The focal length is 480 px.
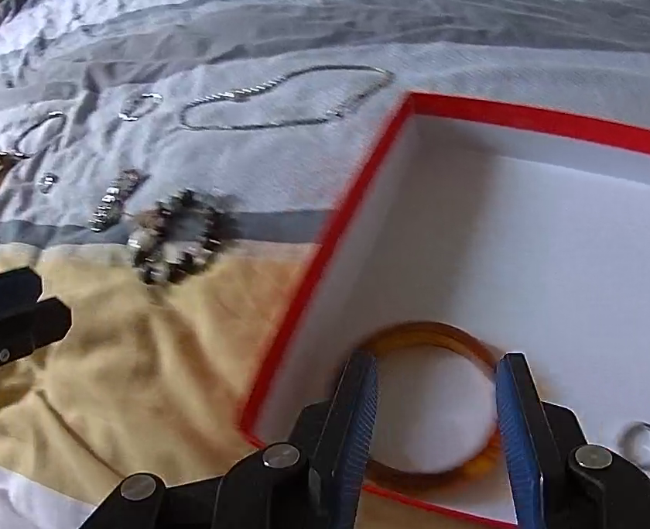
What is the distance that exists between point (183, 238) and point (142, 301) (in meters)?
0.047

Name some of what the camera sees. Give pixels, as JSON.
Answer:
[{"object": "small silver ring", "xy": [644, 445]}, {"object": "chain necklace", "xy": [291, 97]}]

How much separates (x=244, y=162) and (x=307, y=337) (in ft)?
0.494

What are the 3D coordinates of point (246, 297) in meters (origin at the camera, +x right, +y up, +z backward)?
(-0.041, -0.017, -0.247)

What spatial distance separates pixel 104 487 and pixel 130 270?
0.429 feet

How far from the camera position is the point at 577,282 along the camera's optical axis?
207 mm

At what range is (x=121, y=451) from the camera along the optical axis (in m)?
0.204

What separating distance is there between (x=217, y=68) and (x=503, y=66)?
254 mm

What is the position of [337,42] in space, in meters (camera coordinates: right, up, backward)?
(0.004, 0.195, -0.393)

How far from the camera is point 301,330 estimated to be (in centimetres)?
20.5

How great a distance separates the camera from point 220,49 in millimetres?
440

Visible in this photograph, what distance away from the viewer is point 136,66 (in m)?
0.462

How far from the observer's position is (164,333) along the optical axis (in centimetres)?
24.1

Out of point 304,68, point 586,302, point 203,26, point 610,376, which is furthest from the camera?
point 203,26

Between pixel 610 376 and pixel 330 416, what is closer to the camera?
pixel 330 416

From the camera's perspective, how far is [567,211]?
0.232 m

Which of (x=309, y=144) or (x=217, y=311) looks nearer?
(x=217, y=311)

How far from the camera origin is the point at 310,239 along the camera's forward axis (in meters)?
0.262
